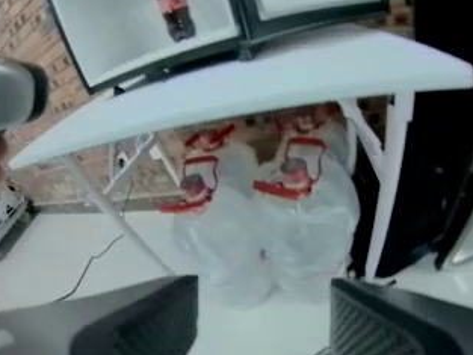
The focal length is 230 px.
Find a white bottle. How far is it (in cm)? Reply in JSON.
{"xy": [307, 200], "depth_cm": 48.6}
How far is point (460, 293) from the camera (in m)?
0.573
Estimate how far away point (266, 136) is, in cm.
93.8
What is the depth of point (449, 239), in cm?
57.5
